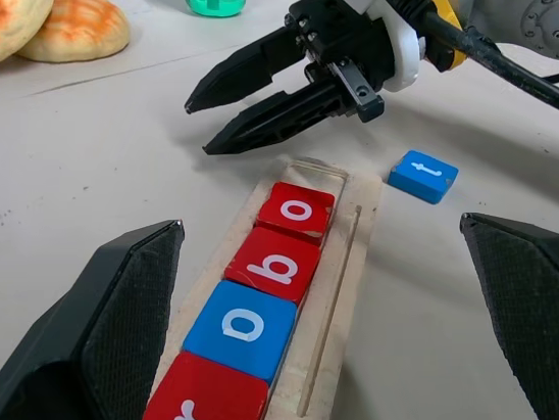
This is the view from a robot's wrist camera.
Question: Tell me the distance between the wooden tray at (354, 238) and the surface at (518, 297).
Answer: 11.2 cm

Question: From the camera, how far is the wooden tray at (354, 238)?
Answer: 18.8 cm

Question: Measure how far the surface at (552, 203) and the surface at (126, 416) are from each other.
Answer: 24.4 cm

